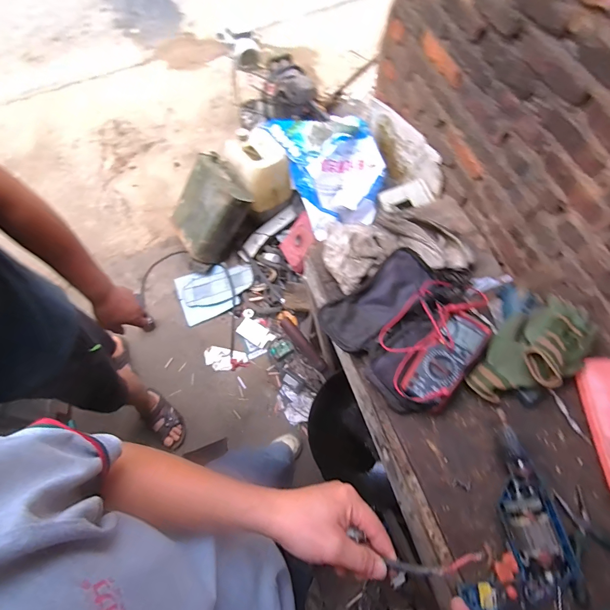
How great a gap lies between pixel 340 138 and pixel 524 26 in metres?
0.712

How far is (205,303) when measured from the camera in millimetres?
1597

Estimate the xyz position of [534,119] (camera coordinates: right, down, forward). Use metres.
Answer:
(0.560, -0.451, 0.841)

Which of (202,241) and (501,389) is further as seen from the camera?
(202,241)

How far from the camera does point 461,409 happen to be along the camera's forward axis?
0.616 meters

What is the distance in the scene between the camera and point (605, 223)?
743mm

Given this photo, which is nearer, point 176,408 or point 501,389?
point 501,389

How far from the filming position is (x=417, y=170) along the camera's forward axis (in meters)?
1.322

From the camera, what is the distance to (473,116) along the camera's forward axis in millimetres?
1023

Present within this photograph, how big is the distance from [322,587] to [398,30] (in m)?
1.961

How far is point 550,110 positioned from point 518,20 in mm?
217

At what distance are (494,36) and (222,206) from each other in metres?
1.058

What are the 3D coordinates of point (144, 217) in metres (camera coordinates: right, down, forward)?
(-0.936, -0.508, 2.016)

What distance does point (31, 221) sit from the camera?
21.88 inches

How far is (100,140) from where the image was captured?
7.487 feet

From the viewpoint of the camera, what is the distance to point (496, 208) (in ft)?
3.400

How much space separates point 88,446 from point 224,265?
142.5cm

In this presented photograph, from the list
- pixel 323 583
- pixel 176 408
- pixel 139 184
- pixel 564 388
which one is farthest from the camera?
pixel 139 184

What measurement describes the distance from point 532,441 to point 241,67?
2302mm

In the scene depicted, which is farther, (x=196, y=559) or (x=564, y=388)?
(x=564, y=388)

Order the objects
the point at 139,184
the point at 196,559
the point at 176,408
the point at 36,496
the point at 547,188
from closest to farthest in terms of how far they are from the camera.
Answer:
the point at 36,496
the point at 196,559
the point at 547,188
the point at 176,408
the point at 139,184

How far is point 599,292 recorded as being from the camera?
80.8cm

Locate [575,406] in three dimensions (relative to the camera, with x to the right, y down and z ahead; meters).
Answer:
(0.481, 0.181, 0.614)
